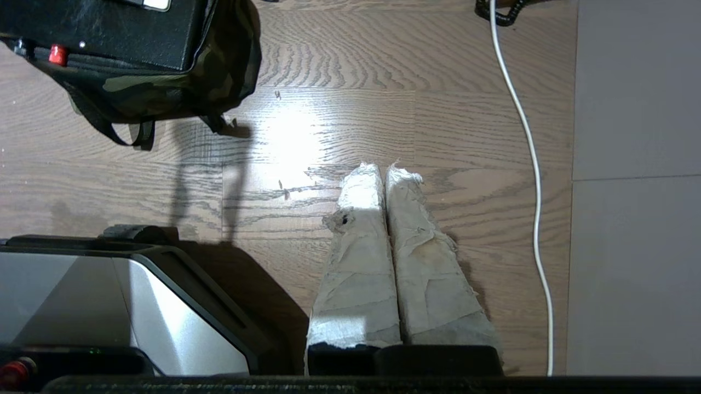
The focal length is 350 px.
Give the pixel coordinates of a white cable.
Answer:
(535, 167)

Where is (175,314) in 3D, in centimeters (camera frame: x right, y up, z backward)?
(-21.5, -13.9, -42.7)

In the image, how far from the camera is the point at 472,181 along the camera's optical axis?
0.599 meters

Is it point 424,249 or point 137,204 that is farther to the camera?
point 137,204

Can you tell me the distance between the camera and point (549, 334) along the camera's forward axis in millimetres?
608

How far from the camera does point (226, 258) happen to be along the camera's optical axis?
60.3 cm

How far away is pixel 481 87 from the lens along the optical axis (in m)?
0.597

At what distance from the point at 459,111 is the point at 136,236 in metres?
0.536

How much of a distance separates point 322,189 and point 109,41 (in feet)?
1.159

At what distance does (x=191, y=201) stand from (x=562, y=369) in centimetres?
70.7

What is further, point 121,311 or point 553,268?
point 553,268

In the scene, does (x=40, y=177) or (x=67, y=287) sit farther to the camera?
(x=40, y=177)

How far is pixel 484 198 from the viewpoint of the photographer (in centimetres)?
60.0

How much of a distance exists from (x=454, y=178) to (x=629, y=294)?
287 millimetres

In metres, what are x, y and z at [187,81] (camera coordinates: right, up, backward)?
(-0.223, 0.160, -0.473)

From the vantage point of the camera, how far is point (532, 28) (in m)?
0.595

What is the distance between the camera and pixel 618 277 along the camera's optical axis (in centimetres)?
49.6

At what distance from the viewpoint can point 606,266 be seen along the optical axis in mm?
519
